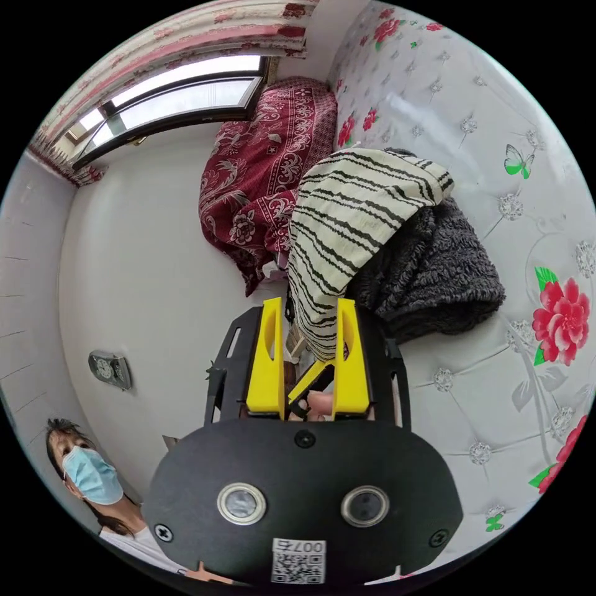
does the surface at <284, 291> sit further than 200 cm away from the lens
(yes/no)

no

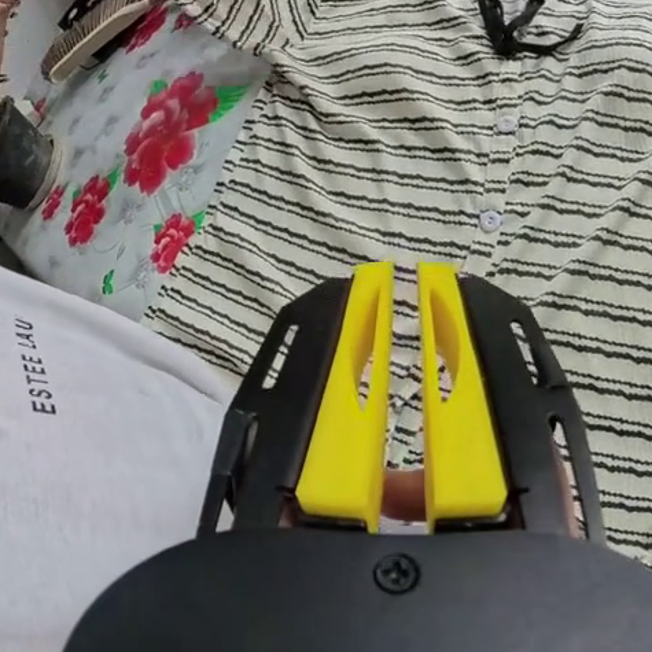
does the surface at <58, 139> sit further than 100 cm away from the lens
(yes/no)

no

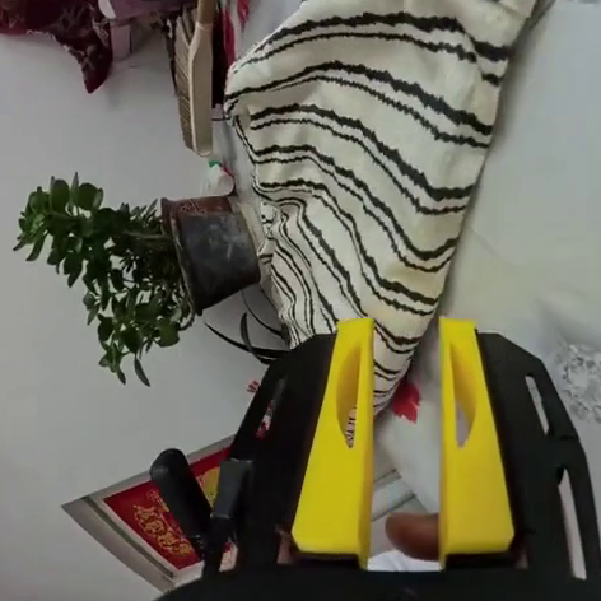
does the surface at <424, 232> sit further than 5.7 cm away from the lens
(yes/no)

yes

